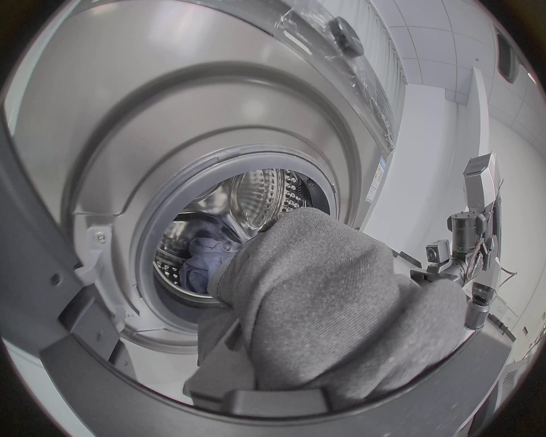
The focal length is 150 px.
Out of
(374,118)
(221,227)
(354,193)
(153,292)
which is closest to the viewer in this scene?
(153,292)

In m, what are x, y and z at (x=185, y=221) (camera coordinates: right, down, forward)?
(-0.256, 0.010, 0.398)

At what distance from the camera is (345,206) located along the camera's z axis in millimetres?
269

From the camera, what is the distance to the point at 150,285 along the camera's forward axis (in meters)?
0.11

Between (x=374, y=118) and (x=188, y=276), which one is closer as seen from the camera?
(x=374, y=118)

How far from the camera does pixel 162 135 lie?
8.1 cm

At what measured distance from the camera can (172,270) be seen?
1.262ft

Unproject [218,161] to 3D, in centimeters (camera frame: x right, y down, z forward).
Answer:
(-4.3, -4.5, 10.9)

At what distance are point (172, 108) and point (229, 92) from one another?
4.5 cm

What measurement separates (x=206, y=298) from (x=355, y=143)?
38.8cm

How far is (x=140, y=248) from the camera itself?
97 millimetres

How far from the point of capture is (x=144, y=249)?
0.10m

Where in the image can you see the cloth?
(324, 301)

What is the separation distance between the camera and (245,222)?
0.52m

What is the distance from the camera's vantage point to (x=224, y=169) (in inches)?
4.46

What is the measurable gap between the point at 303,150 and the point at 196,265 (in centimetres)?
35.7

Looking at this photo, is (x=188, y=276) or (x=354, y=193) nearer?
(x=354, y=193)

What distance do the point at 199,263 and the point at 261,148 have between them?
336mm
